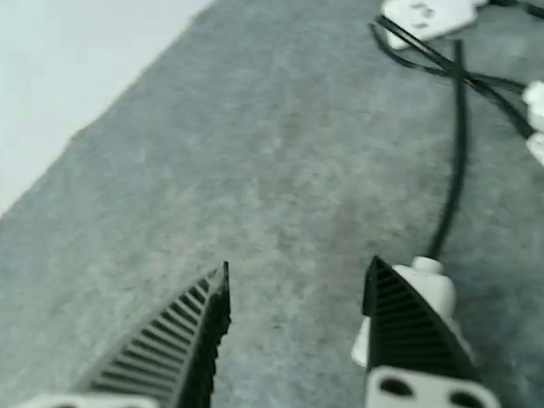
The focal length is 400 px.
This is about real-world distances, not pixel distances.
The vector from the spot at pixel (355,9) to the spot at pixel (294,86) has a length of 80 mm.
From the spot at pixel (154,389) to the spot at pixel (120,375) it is 9 mm.
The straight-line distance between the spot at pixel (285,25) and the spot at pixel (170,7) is 141 mm.
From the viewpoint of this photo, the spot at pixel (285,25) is 355 mm away.
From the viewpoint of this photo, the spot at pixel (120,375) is 81 mm away.
